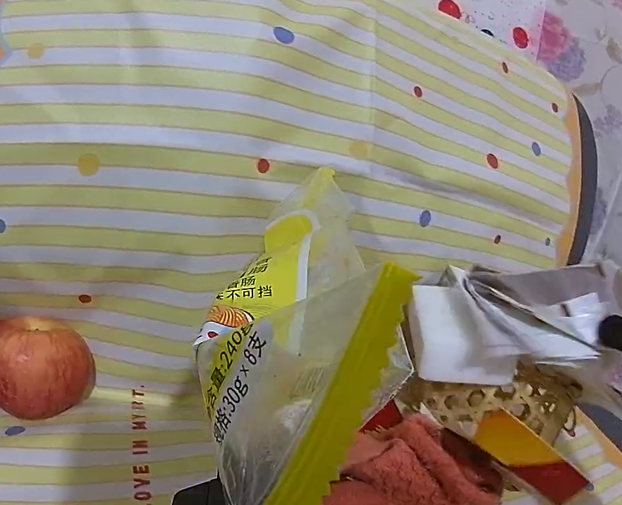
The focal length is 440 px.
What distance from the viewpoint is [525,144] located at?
400 millimetres

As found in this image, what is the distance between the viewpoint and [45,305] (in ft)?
0.86

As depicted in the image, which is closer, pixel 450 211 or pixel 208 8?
pixel 208 8

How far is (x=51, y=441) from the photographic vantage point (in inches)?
8.45

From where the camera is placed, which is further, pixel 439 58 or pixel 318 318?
pixel 439 58

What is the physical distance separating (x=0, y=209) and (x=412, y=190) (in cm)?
30.2

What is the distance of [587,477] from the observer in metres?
0.30

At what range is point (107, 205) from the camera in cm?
25.2

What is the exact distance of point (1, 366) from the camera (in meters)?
0.21

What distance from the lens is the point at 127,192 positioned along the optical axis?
0.833 feet

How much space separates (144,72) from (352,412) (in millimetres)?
254

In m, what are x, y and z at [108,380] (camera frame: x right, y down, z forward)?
(-0.156, 0.095, 0.299)

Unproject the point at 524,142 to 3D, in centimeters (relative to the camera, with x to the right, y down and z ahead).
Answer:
(21.9, -12.1, 40.0)

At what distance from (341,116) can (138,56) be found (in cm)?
14.2

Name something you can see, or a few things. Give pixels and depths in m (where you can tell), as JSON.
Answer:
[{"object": "yellow striped cloth", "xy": [167, 145], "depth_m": 0.256}, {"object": "orange towel", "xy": [399, 486], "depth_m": 0.206}, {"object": "small wicker basket", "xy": [513, 400]}, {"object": "red apple", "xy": [34, 367], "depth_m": 0.221}]

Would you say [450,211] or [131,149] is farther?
[450,211]

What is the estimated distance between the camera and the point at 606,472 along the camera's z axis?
0.997ft

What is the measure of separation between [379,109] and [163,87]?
15.6 cm
